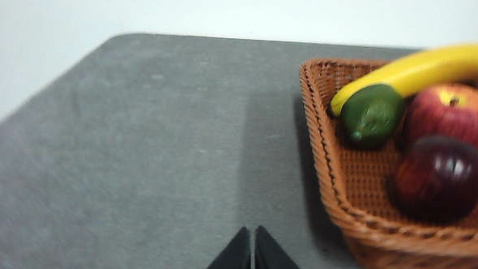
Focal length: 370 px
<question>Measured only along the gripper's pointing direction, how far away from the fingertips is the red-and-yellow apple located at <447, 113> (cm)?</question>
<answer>Around 20.0 centimeters.</answer>
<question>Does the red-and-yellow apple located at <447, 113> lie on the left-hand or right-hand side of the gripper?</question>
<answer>Right.</answer>
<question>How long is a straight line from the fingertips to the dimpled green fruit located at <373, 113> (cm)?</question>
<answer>Around 25.3 centimeters.</answer>
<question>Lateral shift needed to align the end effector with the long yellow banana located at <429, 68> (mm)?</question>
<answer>Right by 186 millimeters.</answer>
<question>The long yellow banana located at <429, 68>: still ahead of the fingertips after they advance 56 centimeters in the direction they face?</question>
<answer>Nope.</answer>
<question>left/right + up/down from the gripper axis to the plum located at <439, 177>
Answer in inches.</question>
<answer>Right by 5.1 inches, down by 1.5 inches.</answer>
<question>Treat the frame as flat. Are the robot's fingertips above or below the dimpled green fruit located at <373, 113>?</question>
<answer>Below.</answer>
